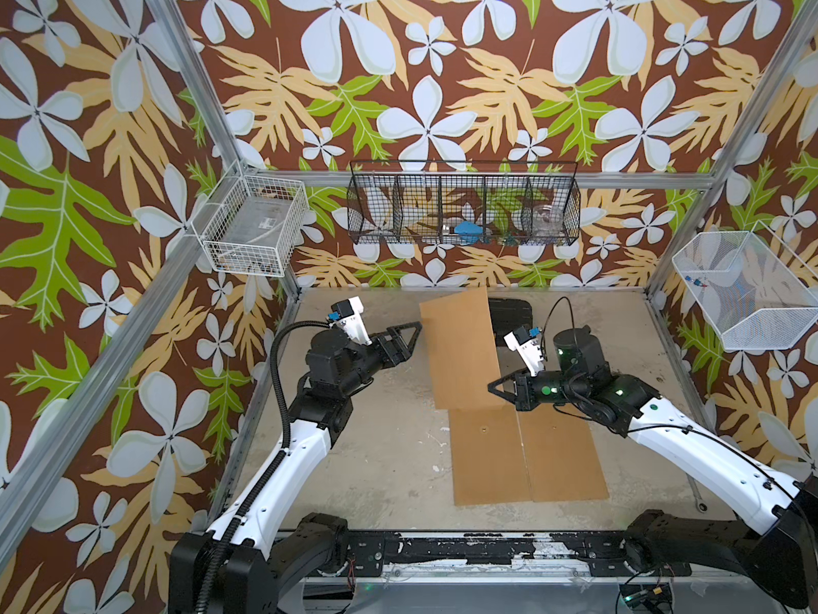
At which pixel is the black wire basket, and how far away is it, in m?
(398, 202), 0.986 m
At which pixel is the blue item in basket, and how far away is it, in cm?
(470, 232), 95.5 cm
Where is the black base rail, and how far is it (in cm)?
(385, 554), 76.1 cm
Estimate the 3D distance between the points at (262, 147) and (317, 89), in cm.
21.3
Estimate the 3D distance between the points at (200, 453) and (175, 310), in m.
0.315
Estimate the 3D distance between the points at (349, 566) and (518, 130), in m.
1.002
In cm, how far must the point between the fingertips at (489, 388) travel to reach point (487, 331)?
11.2
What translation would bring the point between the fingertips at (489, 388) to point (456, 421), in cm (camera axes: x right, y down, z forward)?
-6.2, 11.8, 21.4
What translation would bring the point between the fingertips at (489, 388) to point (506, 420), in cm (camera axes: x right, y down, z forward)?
6.4, 11.7, 21.7
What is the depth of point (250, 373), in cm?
103.0
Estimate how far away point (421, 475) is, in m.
0.862
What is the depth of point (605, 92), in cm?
80.7
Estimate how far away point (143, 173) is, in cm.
66.0
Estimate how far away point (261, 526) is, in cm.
42.6
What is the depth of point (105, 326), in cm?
58.3
